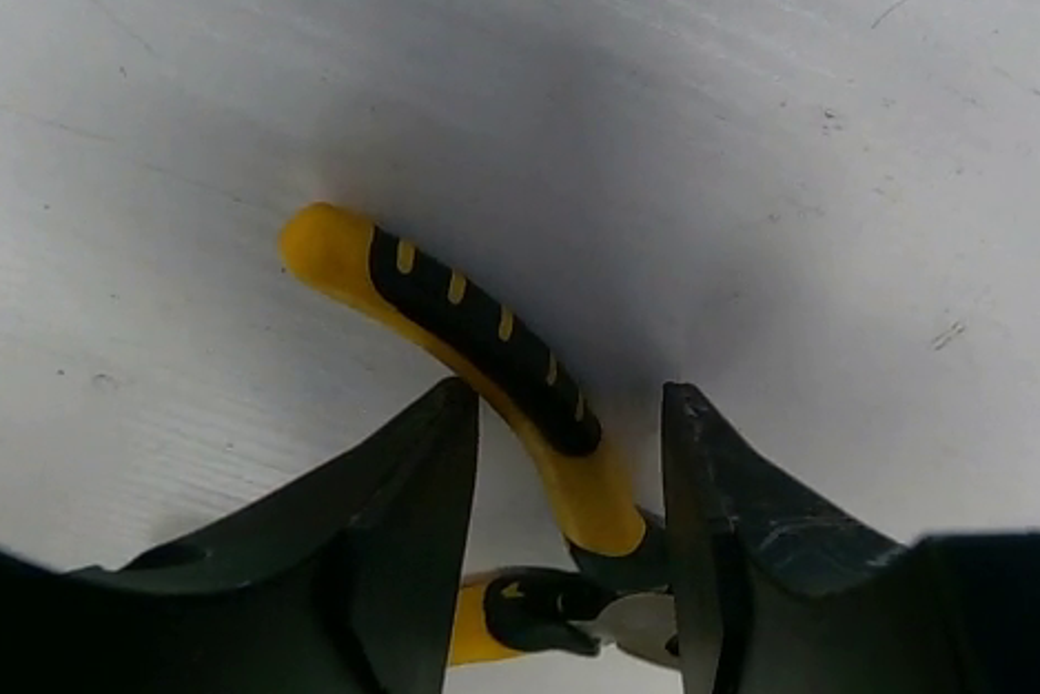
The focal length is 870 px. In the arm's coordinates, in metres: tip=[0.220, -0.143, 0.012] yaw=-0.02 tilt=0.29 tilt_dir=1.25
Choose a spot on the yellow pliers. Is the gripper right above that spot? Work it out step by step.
Yellow pliers: at (513, 610)
Going straight down, the gripper lands at: (566, 401)
Offset right in the image: about -0.012 m
Offset up in the image: about -0.052 m
Image right, in the arm's axes = (cos(yaw), sin(yaw)) = (cos(-0.02), sin(-0.02)) = (1.000, -0.020)
Image up, in the arm's axes = (-sin(yaw), cos(yaw)) = (0.020, 1.000)
Move = offset right * image right + offset up * image up = -0.012 * (1.000, -0.020) + (-0.052) * (0.020, 1.000) = (-0.013, -0.052) m
Target = tip + move = (0.220, -0.143) + (-0.013, -0.052) = (0.207, -0.195) m
Length of the move = sqrt((-0.013)^2 + (-0.052)^2) = 0.054 m
Lined up (within 0.02 m)? 0.054 >= 0.02, so no
